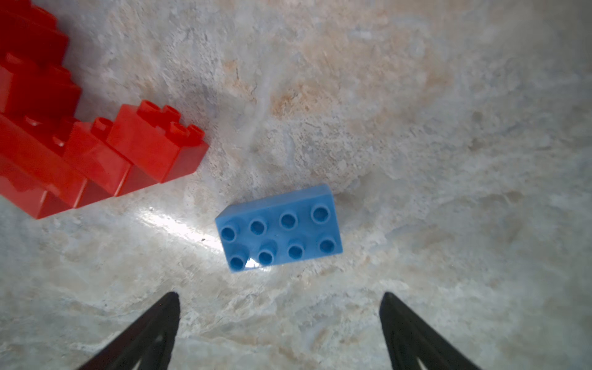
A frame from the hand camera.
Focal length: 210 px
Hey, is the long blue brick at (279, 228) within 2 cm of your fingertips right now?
no
